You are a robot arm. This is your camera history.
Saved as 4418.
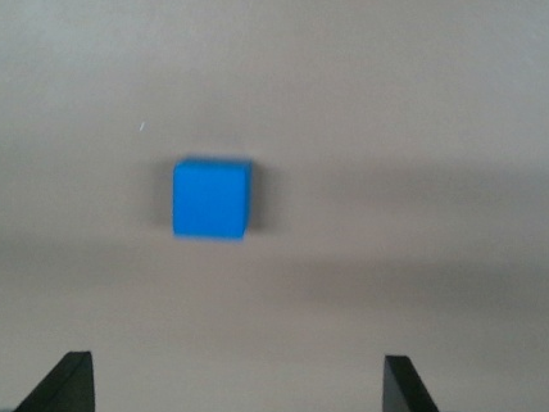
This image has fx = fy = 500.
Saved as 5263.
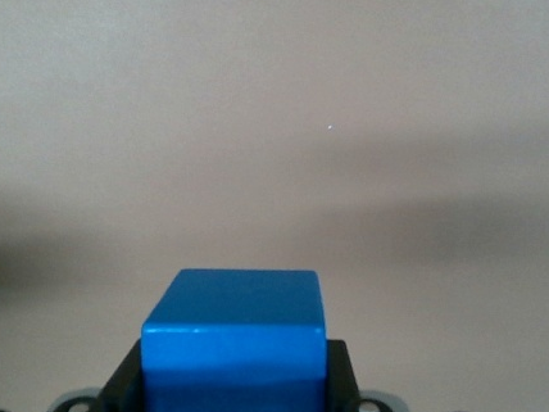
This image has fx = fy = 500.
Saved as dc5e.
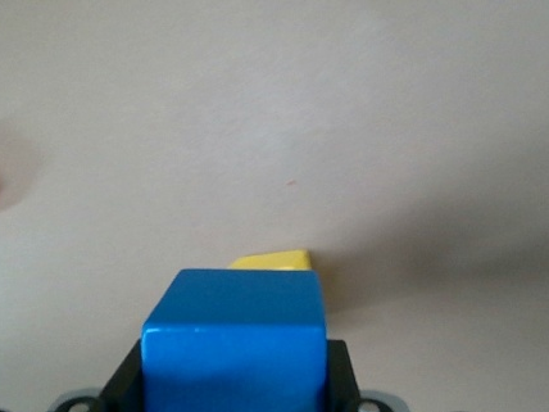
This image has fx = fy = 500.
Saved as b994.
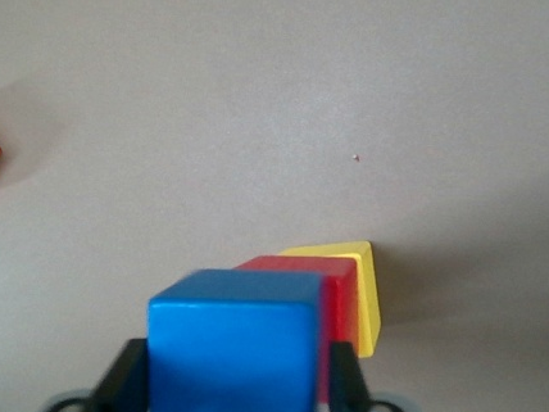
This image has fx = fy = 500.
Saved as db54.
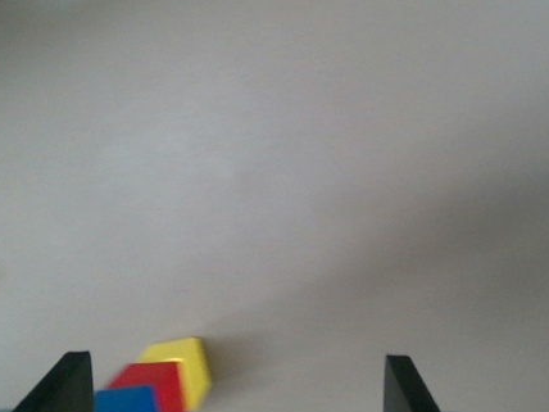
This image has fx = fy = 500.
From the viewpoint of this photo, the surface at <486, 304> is 0.44m away.
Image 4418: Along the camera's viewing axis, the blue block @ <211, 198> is 0.33m out.
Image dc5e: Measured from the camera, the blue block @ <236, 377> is 0.14m away.
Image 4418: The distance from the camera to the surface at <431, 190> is 0.38m.
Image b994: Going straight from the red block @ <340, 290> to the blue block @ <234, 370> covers 0.05m.
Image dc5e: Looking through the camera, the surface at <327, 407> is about 0.13m away.
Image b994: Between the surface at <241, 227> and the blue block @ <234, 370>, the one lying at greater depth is the surface at <241, 227>.
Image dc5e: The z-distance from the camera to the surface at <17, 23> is 0.37m.
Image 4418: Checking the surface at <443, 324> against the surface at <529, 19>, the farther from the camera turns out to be the surface at <443, 324>.
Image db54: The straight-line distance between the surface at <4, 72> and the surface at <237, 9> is 0.23m.
